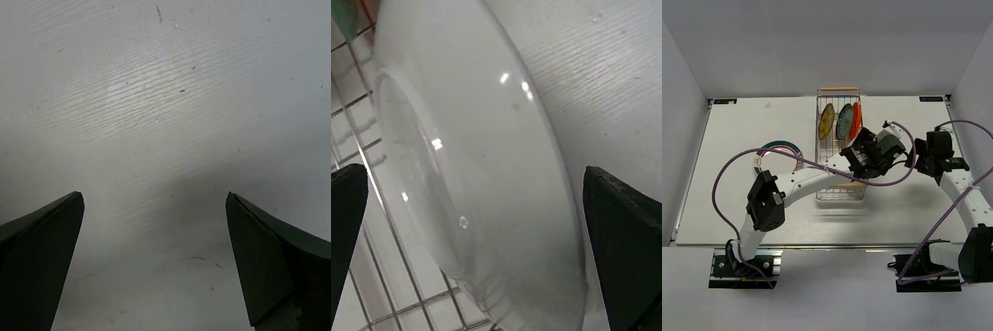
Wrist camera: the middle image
The remaining forward travel before the fingers are even with the plain white round plate near column 466, row 117 is 0.8 cm.
The lateral move that lines the hand up with the plain white round plate near column 466, row 117 is 0.2 cm left.
